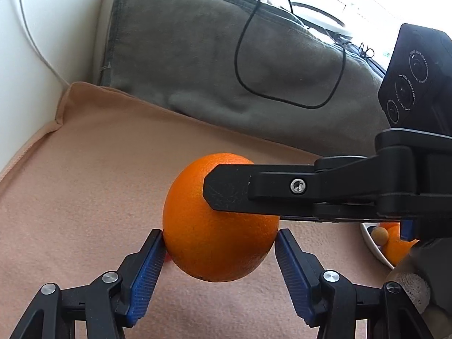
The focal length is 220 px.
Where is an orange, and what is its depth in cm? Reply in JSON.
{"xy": [214, 245], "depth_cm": 9.3}
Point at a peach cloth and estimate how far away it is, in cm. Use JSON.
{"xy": [78, 201], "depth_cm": 17.6}
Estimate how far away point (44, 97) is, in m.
0.193
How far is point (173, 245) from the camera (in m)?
0.101
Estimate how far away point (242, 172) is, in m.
0.083
